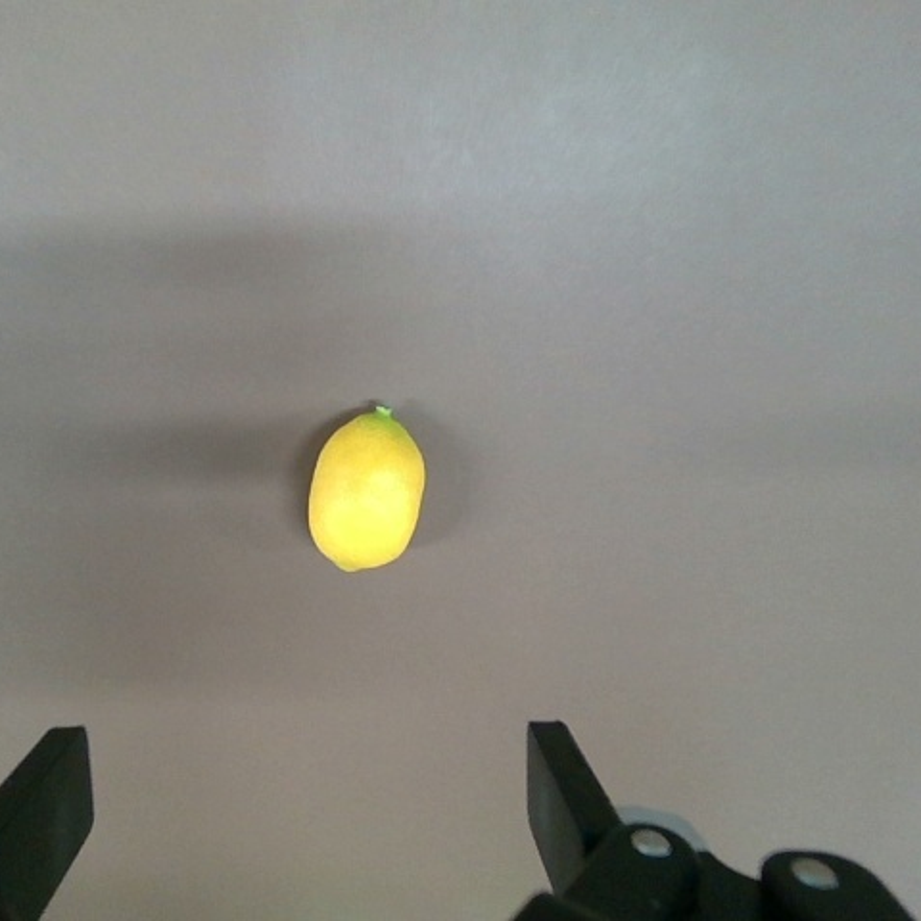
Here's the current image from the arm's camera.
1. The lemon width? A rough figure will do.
58 mm
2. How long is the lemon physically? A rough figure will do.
89 mm
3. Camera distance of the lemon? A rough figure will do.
381 mm
